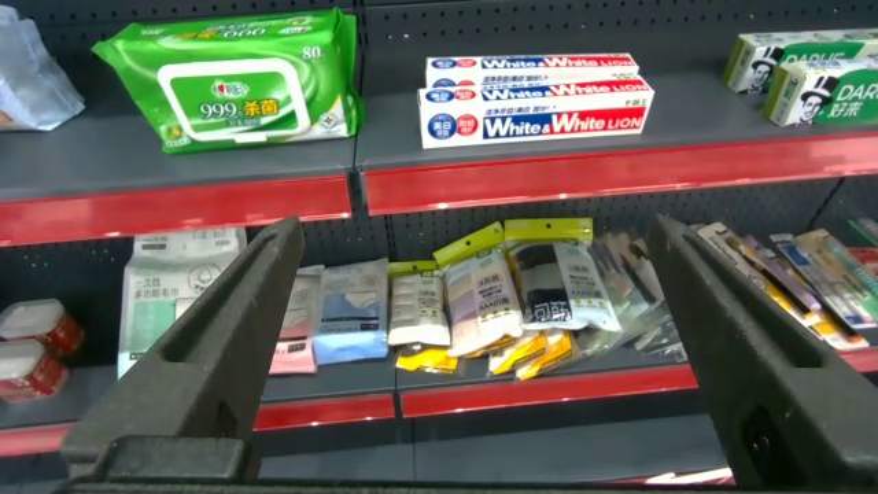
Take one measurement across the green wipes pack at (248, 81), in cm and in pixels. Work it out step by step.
Real span ≈ 19.0 cm
Opposite edges: (128, 90), (351, 74)
Span in the image = √((351 - 128)² + (90 - 74)²) = 224 px
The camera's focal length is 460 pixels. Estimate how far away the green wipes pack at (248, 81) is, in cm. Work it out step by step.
Depth = focal length × real span / span in the image = 460 × 19.0 / 224 = 39.0 cm
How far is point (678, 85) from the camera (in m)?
0.510
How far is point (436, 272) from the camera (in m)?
0.830
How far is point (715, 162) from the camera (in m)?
0.428
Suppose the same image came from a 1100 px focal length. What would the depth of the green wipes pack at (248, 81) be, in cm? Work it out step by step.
Depth = focal length × real span / span in the image = 1100 × 19.0 / 224 = 93.3 cm
